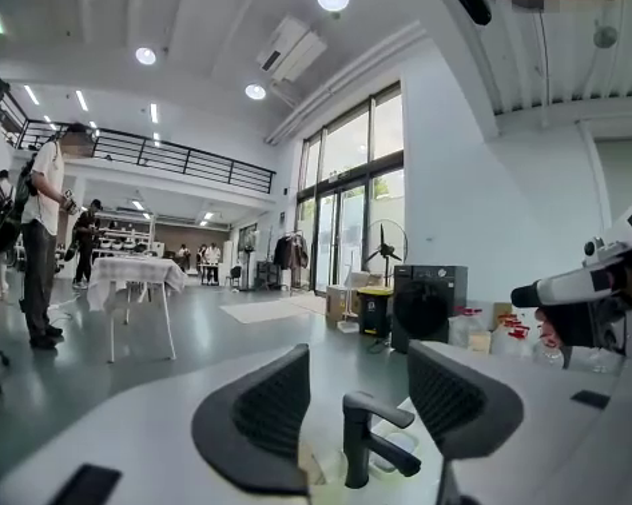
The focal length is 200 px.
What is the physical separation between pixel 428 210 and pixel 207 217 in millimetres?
6892

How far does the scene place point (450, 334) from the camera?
124.7 cm

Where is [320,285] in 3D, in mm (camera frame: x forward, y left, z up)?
(4546, -81, -739)

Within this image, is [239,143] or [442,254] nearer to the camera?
[442,254]

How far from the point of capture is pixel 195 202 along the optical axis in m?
6.103

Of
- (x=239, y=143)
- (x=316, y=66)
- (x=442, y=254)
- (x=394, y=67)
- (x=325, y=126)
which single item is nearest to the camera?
(x=442, y=254)

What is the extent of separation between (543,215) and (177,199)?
801.1 centimetres

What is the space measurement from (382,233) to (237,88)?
19.541ft

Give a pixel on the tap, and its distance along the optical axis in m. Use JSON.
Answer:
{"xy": [369, 436], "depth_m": 0.215}

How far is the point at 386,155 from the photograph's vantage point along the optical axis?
10.268ft

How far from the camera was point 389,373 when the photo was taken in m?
1.322

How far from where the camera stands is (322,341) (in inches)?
79.41

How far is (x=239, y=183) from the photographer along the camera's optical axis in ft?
18.941

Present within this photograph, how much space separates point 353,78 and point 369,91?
17.42 inches

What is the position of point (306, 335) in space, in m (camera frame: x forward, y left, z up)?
(2.154, 0.120, -0.916)

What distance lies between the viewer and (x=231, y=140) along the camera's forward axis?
5571mm

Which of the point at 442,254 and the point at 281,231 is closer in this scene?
the point at 442,254

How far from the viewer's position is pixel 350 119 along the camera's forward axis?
161.82 inches
